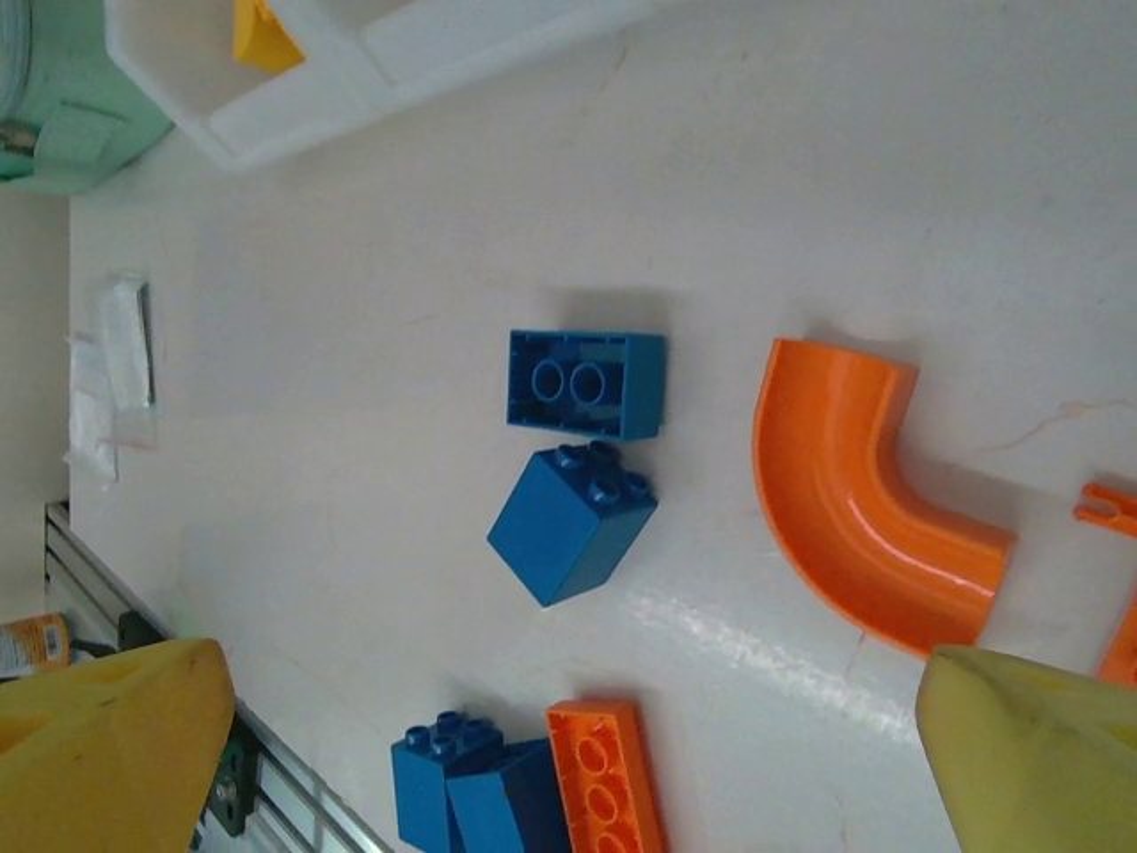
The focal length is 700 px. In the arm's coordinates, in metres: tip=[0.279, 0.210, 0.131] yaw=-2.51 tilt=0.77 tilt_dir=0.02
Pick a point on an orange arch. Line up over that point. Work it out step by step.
Orange arch: at (910, 569)
Going straight down, the gripper lands at: (836, 542)
Gap right in the picture ≈ 0.016 m
Gap up in the picture ≈ -0.005 m
Picture right, in the arm's axes = (cos(yaw), sin(yaw)) = (cos(-2.51), sin(-2.51)) = (-0.807, -0.590)
Picture up, in the arm's axes = (-sin(yaw), cos(yaw)) = (0.590, -0.807)
Move = gap right × picture right + gap up × picture up = 0.016 × (-0.807, -0.590) + (-0.005) × (0.590, -0.807) = (-0.016, -0.005) m
New position = tip + move = (0.279, 0.210) + (-0.016, -0.005) = (0.263, 0.205) m
Distance to move = √((-0.016)² + (-0.005)²) = 0.017 m
Already lined up (within 0.02 m)? 0.017 < 0.02, so yes
